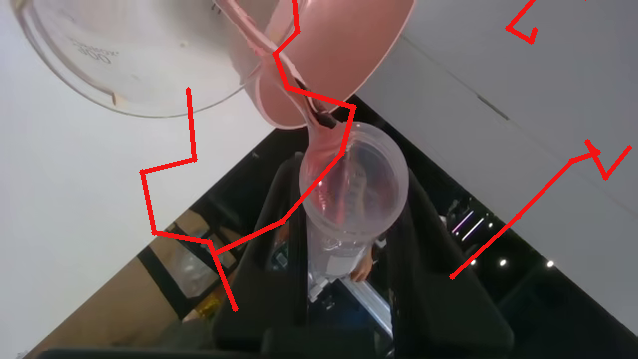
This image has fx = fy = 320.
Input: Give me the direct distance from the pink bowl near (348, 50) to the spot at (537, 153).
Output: 26.5 centimetres
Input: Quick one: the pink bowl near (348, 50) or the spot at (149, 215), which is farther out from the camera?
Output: The spot at (149, 215)
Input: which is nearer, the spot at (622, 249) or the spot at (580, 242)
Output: The spot at (622, 249)
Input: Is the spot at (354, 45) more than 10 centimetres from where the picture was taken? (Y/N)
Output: Y
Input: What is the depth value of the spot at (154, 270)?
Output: 96.6 centimetres
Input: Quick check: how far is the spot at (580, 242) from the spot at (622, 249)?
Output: 6.0 centimetres
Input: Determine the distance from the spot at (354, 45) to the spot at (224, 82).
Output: 11.3 centimetres
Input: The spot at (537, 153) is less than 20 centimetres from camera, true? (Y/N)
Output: N
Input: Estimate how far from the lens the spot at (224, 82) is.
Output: 26.7 centimetres
